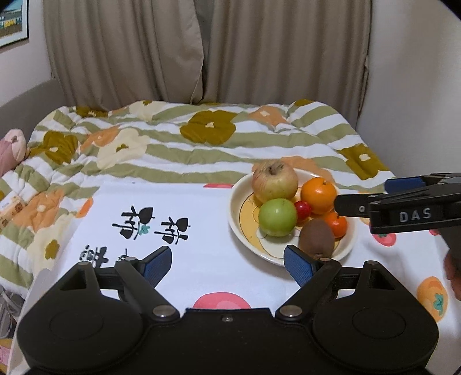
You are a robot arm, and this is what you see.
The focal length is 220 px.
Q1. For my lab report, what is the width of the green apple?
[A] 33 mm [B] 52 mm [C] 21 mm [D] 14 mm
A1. B

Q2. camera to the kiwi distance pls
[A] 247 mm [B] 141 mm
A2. A

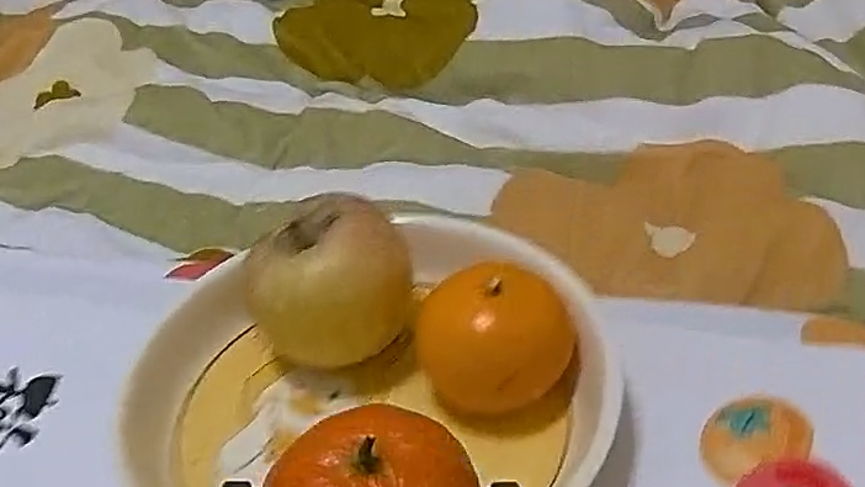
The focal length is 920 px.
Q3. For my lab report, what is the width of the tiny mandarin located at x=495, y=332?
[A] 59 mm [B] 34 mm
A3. A

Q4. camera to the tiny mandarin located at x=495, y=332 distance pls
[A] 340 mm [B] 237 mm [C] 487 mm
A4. A

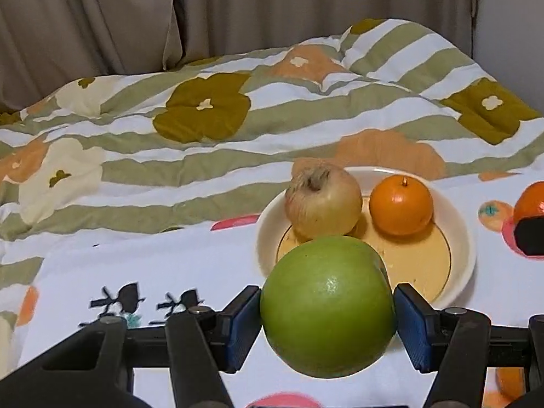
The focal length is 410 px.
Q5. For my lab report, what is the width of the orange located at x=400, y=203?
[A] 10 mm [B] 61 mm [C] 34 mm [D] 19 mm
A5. B

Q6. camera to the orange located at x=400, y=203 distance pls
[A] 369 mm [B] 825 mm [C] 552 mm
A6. A

